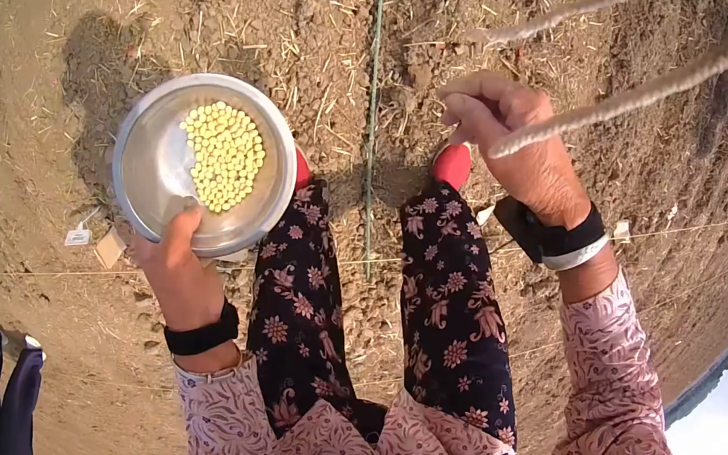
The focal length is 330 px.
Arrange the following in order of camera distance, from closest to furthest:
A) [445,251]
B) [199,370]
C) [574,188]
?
[574,188], [199,370], [445,251]

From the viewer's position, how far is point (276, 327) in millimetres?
454

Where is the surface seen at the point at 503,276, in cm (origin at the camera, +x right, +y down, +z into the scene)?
(54.6, 19.1, 120.3)

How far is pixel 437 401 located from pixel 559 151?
0.38 metres

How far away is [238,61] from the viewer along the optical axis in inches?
24.16

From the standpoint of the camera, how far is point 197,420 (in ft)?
0.74

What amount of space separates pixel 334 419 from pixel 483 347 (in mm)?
230

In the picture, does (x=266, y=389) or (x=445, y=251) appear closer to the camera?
(x=266, y=389)

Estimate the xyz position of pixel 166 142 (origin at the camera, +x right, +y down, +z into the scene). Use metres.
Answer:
(-0.168, -0.072, 0.234)

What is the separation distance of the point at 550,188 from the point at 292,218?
54.7 centimetres

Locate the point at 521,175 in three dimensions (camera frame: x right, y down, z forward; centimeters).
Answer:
(11.2, -3.8, 21.4)

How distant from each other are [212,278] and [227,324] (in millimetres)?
45

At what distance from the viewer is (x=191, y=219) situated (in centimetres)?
24.5

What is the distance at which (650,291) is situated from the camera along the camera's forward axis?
1.64 meters

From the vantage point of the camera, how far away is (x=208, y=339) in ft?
0.81

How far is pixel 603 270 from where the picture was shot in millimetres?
209

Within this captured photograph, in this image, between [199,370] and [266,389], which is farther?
[266,389]

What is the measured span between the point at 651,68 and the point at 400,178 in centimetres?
99.8

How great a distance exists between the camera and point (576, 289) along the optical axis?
0.22m

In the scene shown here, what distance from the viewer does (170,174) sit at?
0.828ft

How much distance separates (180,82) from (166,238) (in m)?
0.12

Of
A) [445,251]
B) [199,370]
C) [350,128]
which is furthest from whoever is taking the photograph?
[350,128]

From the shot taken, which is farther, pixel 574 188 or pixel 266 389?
pixel 266 389
